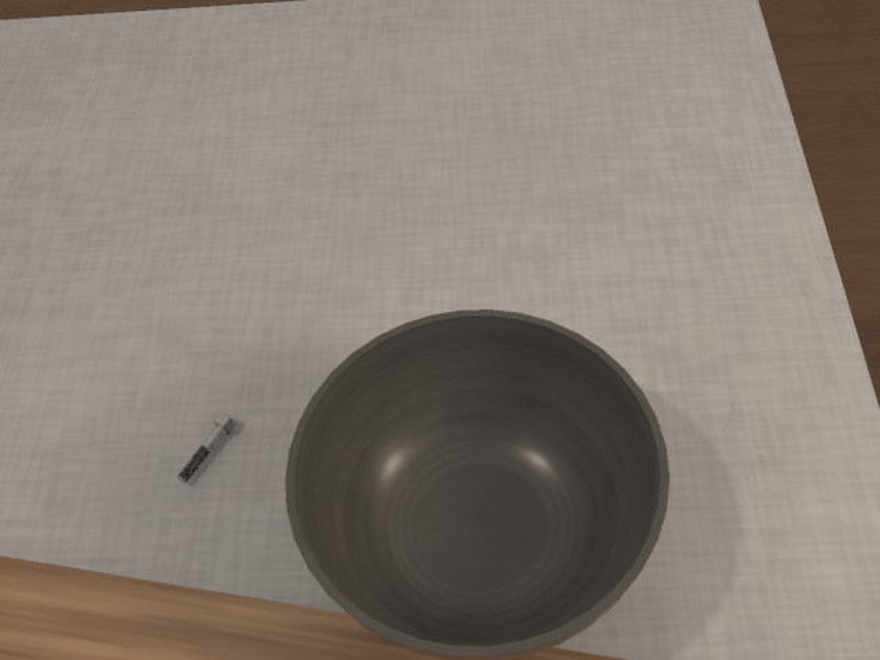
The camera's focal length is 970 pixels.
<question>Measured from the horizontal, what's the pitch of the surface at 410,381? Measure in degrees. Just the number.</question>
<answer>62</answer>
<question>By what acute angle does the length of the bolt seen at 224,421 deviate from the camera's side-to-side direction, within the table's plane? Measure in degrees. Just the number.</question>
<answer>60</answer>
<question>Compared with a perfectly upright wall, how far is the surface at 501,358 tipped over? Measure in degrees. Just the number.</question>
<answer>21</answer>
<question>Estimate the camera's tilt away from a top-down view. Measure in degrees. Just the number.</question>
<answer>35</answer>
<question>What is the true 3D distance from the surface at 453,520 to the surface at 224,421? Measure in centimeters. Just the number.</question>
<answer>10.4</answer>
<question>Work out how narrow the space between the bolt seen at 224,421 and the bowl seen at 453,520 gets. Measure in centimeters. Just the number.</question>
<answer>6.0</answer>
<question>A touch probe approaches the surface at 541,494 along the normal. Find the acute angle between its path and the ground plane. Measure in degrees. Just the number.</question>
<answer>83</answer>
